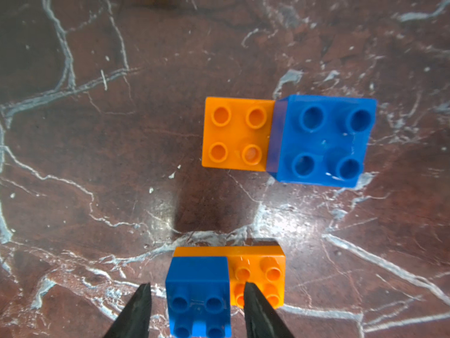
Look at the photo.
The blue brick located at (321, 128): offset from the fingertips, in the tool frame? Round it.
5 centimetres to the right, 7 centimetres up, 1 centimetre forward
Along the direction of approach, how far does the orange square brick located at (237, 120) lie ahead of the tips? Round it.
~3 centimetres
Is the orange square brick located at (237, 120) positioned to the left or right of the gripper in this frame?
right
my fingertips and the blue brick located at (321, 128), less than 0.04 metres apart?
no
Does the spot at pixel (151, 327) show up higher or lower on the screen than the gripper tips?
lower
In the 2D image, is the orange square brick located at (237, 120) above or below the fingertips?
above
